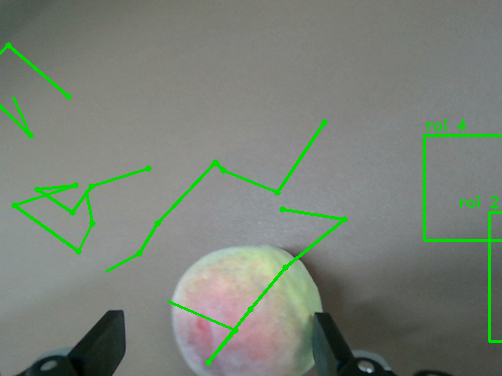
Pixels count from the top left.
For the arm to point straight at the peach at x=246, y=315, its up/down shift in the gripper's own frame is 11 mm up.
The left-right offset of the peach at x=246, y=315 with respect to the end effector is 12 mm right.
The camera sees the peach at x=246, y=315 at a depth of 145 mm.
